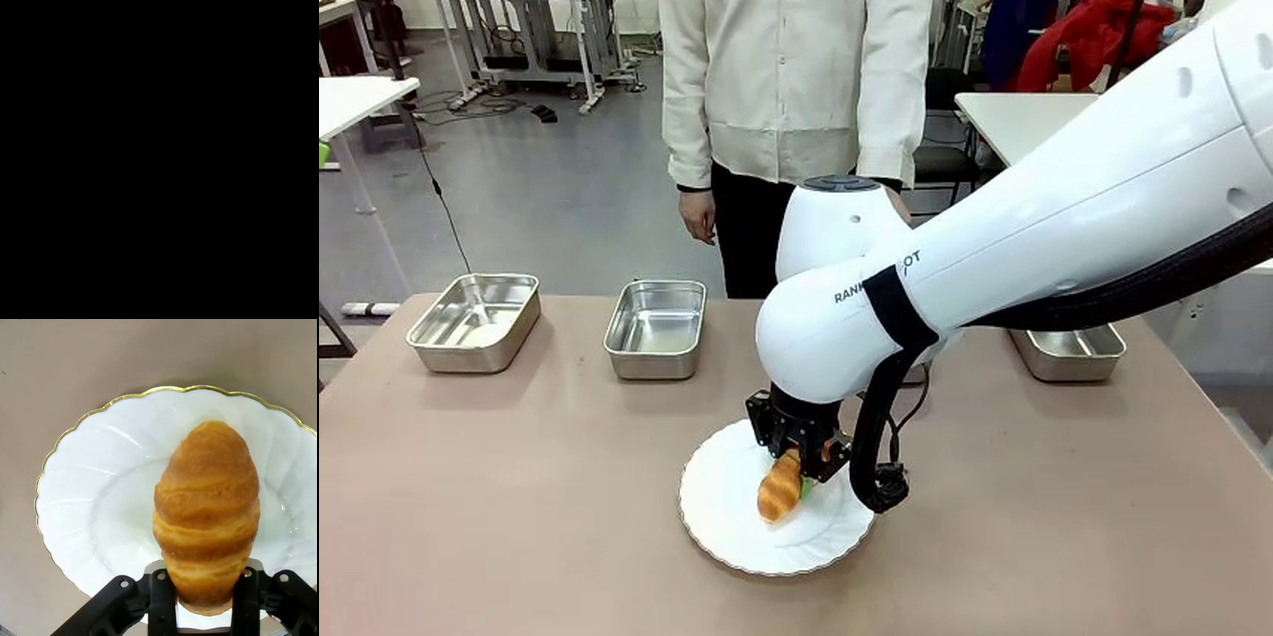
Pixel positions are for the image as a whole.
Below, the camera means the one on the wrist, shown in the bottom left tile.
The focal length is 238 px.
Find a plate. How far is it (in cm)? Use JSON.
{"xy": [100, 490], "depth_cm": 13.4}
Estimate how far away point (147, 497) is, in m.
0.14
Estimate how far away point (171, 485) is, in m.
0.10
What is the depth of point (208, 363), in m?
0.10
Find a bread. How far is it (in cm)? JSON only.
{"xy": [207, 510], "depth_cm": 9.2}
